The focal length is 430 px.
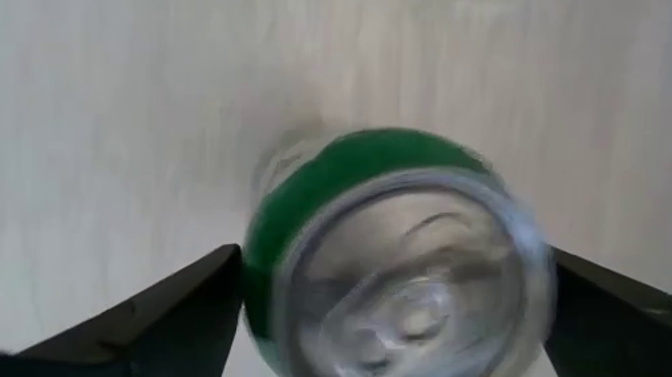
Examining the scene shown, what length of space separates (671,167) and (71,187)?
290 millimetres

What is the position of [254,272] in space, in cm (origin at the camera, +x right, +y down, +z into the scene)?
(-1.6, 1.6, 8.3)

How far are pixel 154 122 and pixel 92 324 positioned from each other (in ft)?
0.439

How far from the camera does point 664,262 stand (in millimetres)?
230

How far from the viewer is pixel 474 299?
0.254ft

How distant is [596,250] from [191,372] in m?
0.219

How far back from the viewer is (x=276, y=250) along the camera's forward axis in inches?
3.03

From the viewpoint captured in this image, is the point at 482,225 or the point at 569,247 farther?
the point at 569,247

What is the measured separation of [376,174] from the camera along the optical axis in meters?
0.074

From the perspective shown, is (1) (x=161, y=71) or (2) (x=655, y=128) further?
(2) (x=655, y=128)

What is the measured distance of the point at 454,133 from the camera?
20.2 centimetres

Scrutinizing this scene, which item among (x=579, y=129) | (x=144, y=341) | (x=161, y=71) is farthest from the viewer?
(x=579, y=129)

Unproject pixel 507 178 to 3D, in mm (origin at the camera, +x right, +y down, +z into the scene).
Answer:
(84, -5, 210)

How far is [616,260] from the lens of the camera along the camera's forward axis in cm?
22.6

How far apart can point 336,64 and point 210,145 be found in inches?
2.58

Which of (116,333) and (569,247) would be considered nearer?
(116,333)

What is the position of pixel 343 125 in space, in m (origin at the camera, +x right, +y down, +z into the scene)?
(0.003, -0.028, 0.195)

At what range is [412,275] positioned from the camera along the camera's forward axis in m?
0.075

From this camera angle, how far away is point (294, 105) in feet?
0.625

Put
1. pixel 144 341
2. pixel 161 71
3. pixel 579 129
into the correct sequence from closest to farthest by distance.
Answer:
pixel 144 341 < pixel 161 71 < pixel 579 129

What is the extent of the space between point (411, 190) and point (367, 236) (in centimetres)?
1.1

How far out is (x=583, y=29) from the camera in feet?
0.658

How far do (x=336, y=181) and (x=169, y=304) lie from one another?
0.035 metres
